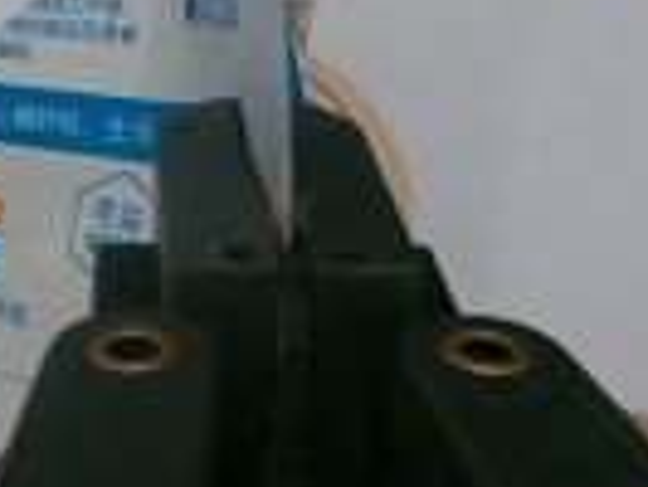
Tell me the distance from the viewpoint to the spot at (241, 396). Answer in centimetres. 9
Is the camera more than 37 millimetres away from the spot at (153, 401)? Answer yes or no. yes
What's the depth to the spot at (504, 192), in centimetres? 34
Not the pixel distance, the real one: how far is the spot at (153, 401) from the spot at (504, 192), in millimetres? 279
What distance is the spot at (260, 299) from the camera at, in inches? 3
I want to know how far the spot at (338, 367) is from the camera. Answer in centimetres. 9
